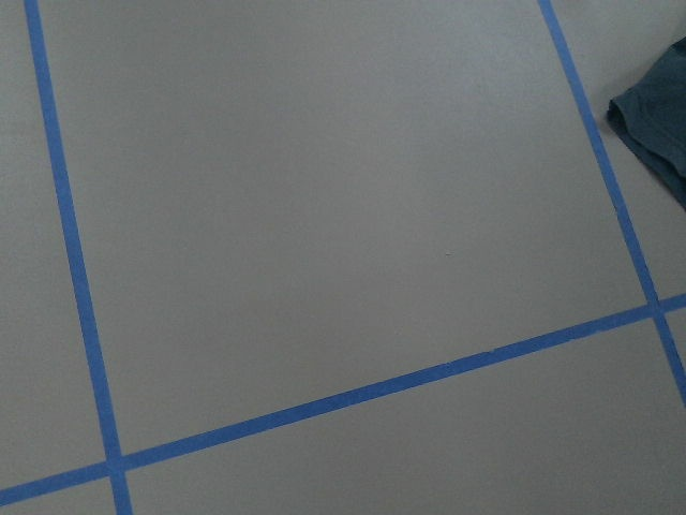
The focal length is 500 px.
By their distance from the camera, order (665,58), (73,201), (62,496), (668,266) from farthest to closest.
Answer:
(665,58) → (668,266) → (73,201) → (62,496)

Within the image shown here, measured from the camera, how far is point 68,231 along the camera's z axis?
1.151 ft

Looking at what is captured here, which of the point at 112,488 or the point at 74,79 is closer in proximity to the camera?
the point at 112,488

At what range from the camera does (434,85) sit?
0.392 metres

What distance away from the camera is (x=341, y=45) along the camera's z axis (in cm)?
39.1

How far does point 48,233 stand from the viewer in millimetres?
350

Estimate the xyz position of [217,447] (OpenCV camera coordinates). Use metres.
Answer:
(-0.085, 0.126, 0.335)

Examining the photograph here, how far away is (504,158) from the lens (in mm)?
386

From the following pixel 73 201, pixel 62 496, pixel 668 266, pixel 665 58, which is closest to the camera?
pixel 62 496

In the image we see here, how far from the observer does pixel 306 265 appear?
36.0 centimetres

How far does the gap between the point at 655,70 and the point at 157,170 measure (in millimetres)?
400

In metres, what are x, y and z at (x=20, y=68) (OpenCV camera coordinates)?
(-0.240, -0.143, 0.368)

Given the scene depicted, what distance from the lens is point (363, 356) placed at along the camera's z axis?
35.2 centimetres

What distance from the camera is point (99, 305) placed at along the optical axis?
0.345m

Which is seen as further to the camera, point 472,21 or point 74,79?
point 472,21

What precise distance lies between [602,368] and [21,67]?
48.3cm

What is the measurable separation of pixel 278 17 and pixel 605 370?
0.365 m

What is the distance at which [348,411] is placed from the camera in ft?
1.133

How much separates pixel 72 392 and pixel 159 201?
142 mm

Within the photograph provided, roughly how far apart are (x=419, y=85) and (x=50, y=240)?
295mm

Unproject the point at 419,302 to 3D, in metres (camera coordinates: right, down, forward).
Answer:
(0.055, 0.030, 0.362)

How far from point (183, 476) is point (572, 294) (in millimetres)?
304

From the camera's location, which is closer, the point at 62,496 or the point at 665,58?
the point at 62,496
